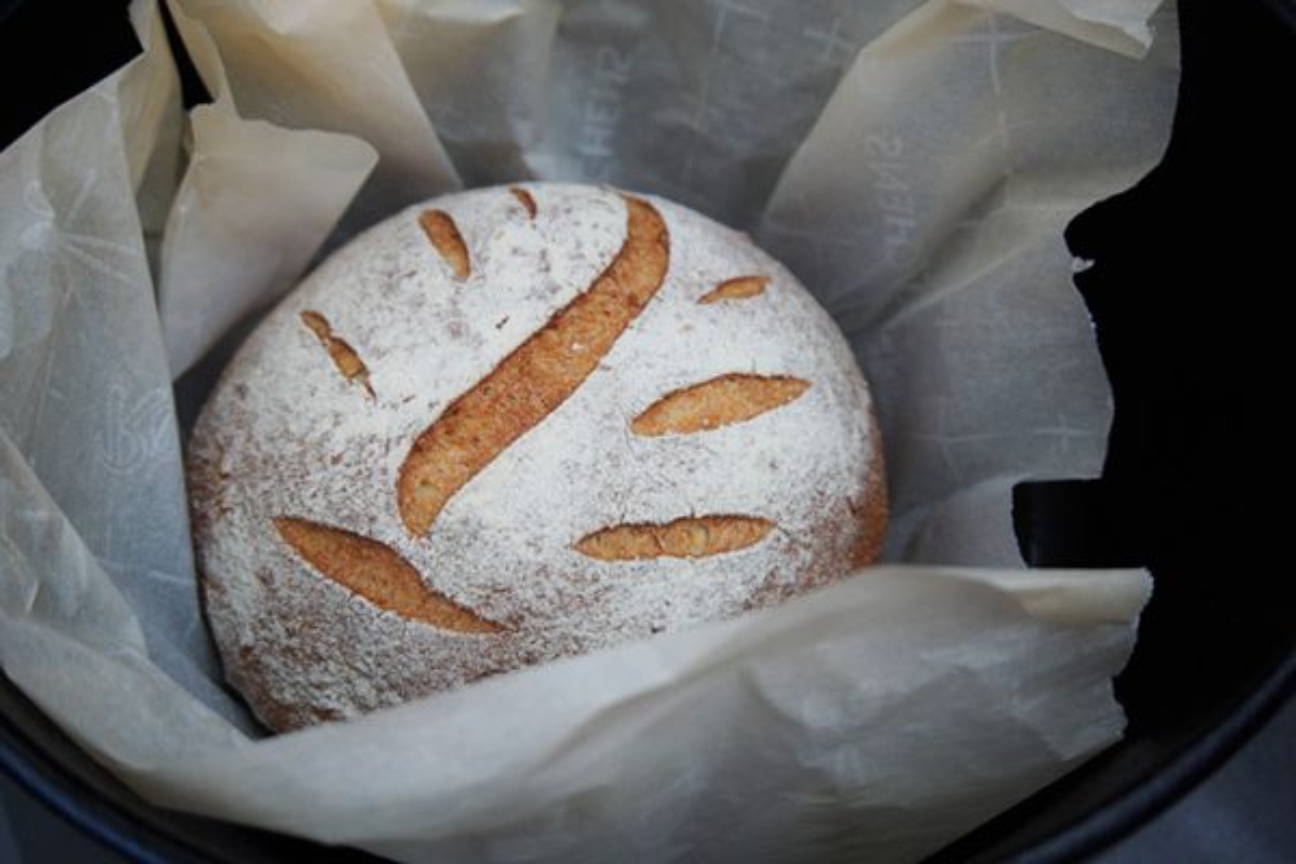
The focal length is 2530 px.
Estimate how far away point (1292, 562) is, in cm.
71.0
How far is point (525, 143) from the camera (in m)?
0.85
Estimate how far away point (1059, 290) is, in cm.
77.6
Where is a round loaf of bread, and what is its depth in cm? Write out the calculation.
Pixel: (519, 450)
Edge pixels: (195, 541), (849, 359)
Span in pixels = √((849 - 195)² + (541 - 359)²) = 679 px
Actual span ≈ 20.0 cm
Distance from the camera = focal length · actual span / span in pixels = 2530 · 20.0 / 679 = 74.5 cm
